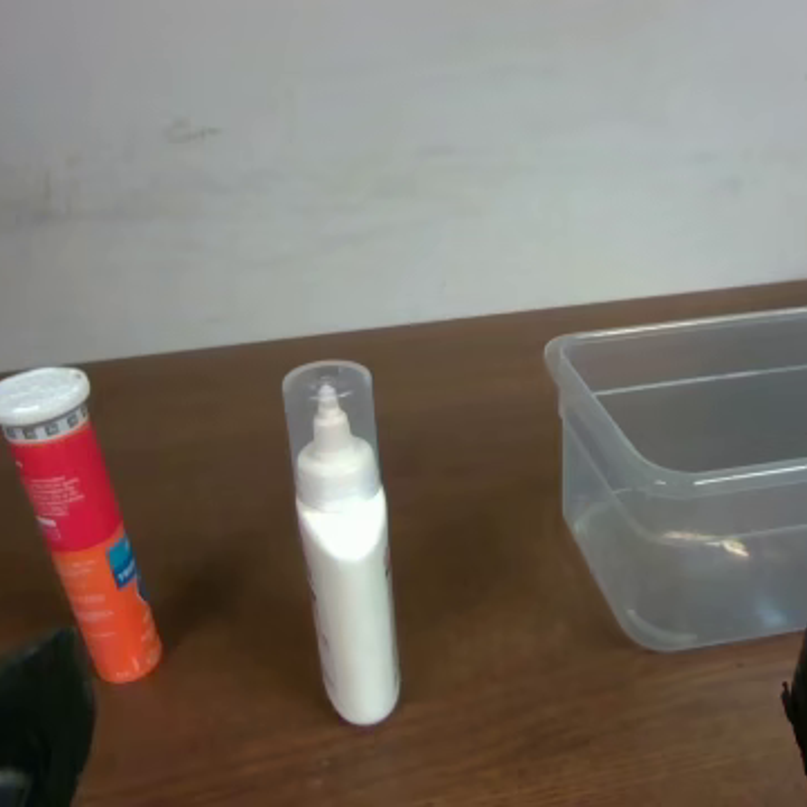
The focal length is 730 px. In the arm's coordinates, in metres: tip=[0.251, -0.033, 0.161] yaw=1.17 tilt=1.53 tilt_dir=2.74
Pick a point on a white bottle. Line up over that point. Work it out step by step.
White bottle: pixel (339, 480)
Going straight down, the gripper lands: below the picture
Offset right in the picture ≈ -0.037 m
Offset up in the picture ≈ 0.130 m
Picture right, in the arm's axes = (cos(yaw), sin(yaw)) = (cos(1.17), sin(1.17)) = (0.390, 0.921)
Picture up, in the arm's axes = (-sin(yaw), cos(yaw)) = (-0.921, 0.390)
Move = offset right * picture right + offset up * picture up = -0.037 * (0.390, 0.921) + 0.130 * (-0.921, 0.390) = (-0.134, 0.017) m
New position = tip + move = (0.251, -0.033) + (-0.134, 0.017) = (0.117, -0.016) m
Distance to move = sqrt((-0.134)^2 + 0.017^2) = 0.135 m
Already lined up (within 0.02 m)? 0.135 >= 0.02, so no
